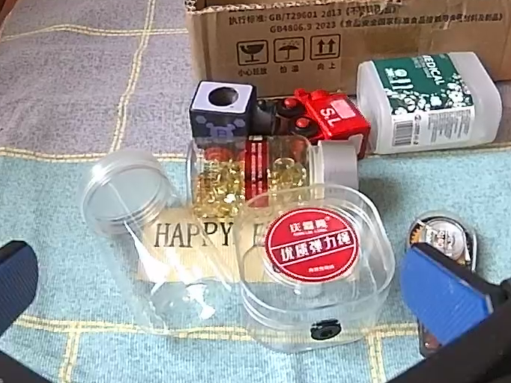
**Question:** Is the red toy down or up from the red label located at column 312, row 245 as it appears in the image?
**Answer:** up

**Question:** Estimate the width of the red label: is it above 4 inches? Answer yes or no.
**Answer:** No

